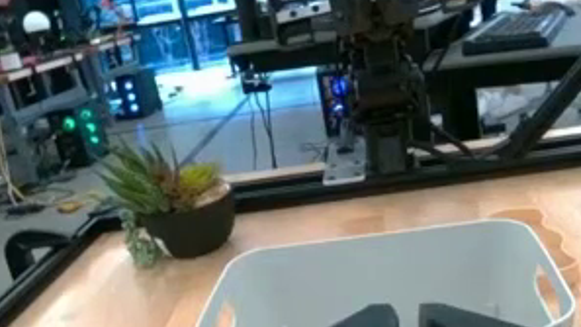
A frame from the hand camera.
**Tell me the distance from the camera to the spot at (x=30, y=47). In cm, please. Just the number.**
458.3

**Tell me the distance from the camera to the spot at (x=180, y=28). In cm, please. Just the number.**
483.9

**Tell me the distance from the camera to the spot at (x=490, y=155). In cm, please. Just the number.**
74.2

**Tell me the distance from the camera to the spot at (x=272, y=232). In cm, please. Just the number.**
69.4

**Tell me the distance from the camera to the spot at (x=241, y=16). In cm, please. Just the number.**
138.2

